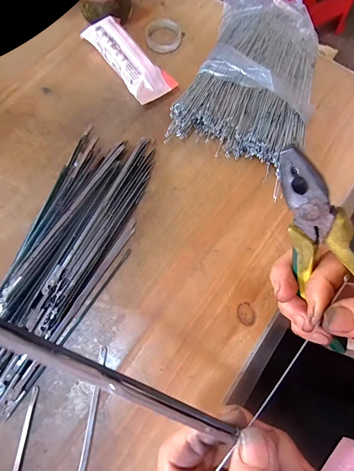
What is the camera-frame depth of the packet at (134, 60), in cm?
33.7
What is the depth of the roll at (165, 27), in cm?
36.7
